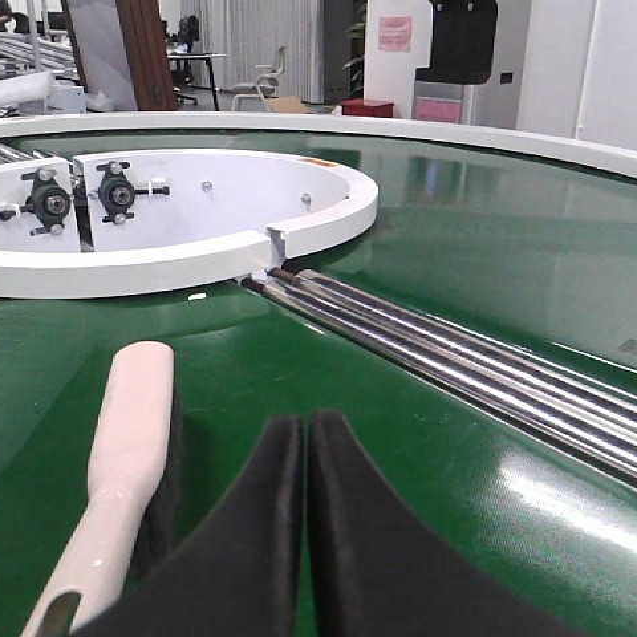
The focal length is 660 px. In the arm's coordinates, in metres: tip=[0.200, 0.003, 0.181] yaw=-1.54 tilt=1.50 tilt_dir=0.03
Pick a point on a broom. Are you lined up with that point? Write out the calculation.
Broom: pixel (129, 439)
Where the gripper would land, going straight down: below the picture
Gap right in the picture ≈ -0.082 m
Gap up in the picture ≈ 0.168 m
Picture right, in the arm's axes = (cos(yaw), sin(yaw)) = (cos(-1.54), sin(-1.54)) = (0.031, -1.000)
Picture up, in the arm's axes = (-sin(yaw), cos(yaw)) = (1.000, 0.031)
Move = gap right · picture right + gap up · picture up = -0.082 · (0.031, -1.000) + 0.168 · (1.000, 0.031) = (0.165, 0.087) m
Goal = tip + move = (0.200, 0.003) + (0.165, 0.087) = (0.365, 0.090) m
Length of the move = √(0.165² + 0.087²) = 0.187 m
Lined up (within 0.02 m)? 0.187 ≥ 0.02, so no
